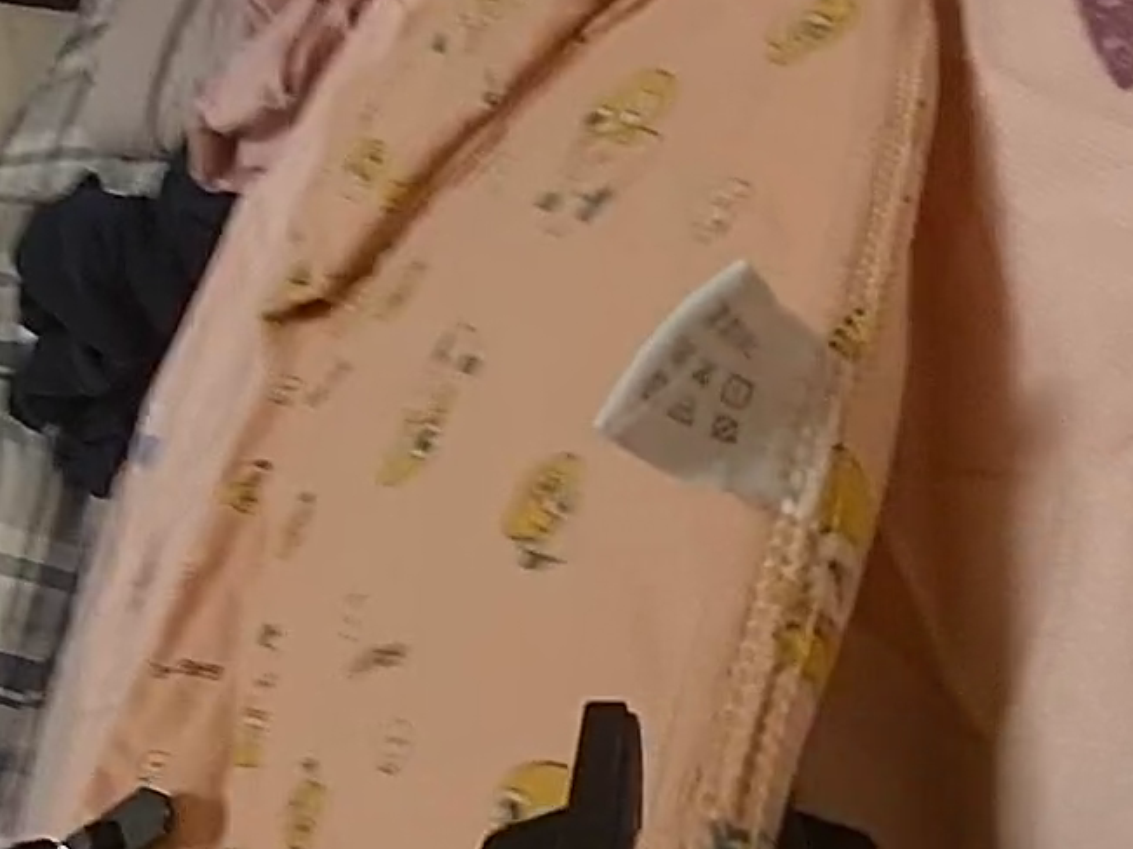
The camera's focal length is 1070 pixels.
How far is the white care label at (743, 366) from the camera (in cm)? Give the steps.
Actual size ~ 2.2 cm
Opposite edges: (683, 482), (778, 300)
Size in the image = sqrt((778 - 683)**2 + (482 - 300)**2) = 205 px
Distance from the camera = focal length * actual size / size in the image = 1070 * 2.2 / 205 = 11.5 cm
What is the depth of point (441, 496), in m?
0.246
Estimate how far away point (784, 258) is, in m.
0.162
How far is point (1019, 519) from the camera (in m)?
0.118
